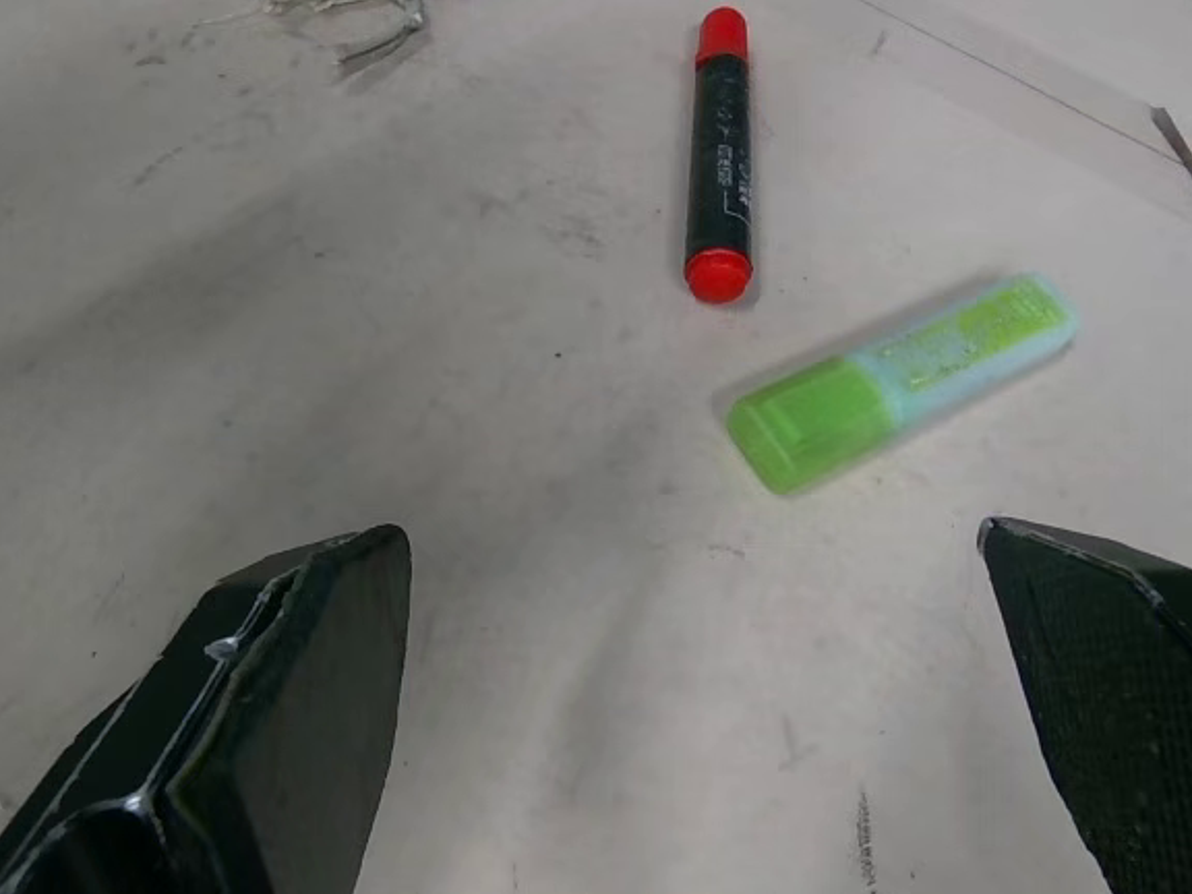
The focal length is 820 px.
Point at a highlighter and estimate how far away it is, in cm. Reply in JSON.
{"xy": [905, 379], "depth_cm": 20.5}
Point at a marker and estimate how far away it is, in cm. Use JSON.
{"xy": [721, 150], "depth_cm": 23.5}
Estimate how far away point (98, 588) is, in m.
0.166
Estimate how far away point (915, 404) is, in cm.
20.3
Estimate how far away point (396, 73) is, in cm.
25.3
